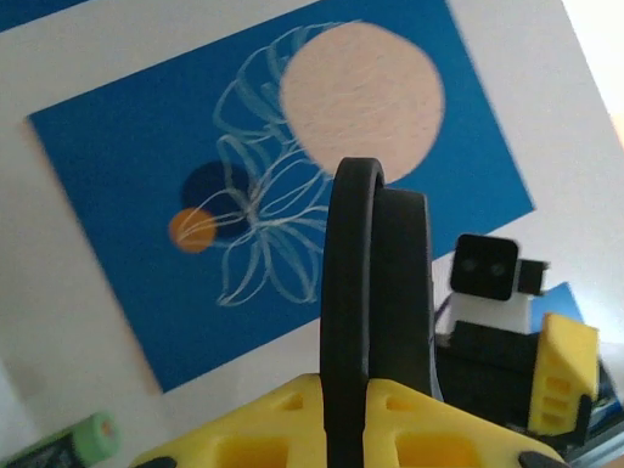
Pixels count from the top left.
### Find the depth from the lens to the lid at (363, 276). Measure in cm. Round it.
9

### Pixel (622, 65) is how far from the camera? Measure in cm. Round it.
89

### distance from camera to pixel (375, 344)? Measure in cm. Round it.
10

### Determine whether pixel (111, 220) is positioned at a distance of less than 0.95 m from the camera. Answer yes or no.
Yes

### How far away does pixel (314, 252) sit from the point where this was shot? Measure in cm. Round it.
69

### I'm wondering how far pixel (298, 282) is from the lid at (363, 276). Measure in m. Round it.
0.60

